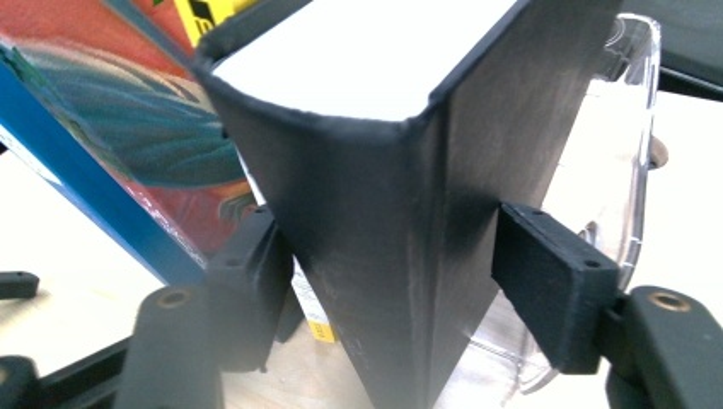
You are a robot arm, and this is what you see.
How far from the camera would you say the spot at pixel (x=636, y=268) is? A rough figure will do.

25 cm

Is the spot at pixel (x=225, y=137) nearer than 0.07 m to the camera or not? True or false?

False

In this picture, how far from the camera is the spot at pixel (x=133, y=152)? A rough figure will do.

11 cm

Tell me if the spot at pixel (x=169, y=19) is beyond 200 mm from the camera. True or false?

False

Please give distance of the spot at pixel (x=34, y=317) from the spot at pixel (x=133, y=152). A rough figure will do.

25 cm

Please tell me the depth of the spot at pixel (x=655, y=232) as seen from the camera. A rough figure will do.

26 cm

